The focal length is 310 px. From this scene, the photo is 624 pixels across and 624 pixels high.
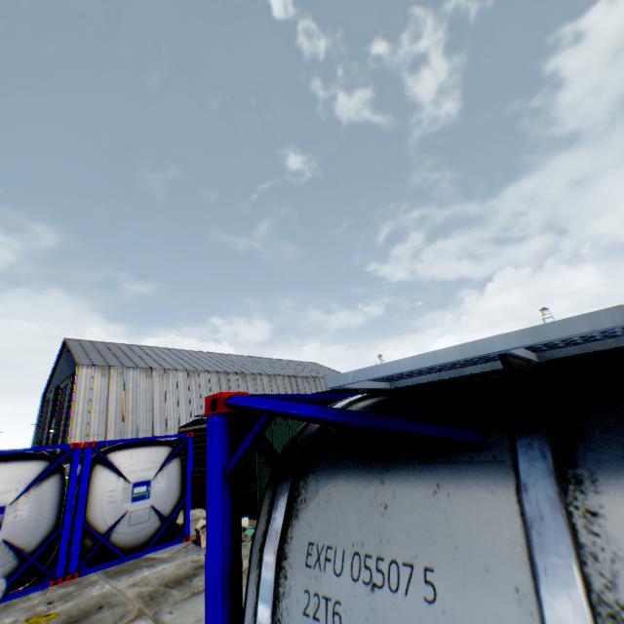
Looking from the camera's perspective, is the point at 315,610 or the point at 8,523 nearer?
the point at 315,610

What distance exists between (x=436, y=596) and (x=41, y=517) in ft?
33.1

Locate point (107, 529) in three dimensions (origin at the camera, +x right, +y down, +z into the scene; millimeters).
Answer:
(-5360, 5718, 8188)

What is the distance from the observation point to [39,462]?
25.4 feet

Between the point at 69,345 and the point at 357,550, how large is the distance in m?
47.2

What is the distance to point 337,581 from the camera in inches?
53.7

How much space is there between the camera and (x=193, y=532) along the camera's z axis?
1003 cm

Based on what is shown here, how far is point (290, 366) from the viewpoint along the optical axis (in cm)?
6091

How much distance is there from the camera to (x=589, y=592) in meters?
0.87

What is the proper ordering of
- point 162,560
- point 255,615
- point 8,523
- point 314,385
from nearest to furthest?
point 255,615 < point 8,523 < point 162,560 < point 314,385

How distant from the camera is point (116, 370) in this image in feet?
113

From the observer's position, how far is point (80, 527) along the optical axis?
776 centimetres

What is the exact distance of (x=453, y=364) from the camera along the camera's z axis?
161 cm

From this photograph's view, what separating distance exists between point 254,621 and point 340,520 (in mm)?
724

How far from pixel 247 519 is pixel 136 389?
99.7 feet

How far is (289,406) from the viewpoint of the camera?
187cm

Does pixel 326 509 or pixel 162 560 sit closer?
pixel 326 509

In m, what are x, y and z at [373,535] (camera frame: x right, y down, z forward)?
(0.27, 0.97, 1.36)

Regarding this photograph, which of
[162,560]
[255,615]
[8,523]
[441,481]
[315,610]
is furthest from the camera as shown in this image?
[162,560]

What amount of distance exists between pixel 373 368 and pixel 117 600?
26.8 feet

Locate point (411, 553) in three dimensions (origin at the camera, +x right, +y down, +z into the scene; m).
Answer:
(0.39, 0.94, 1.22)

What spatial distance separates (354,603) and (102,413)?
124 ft
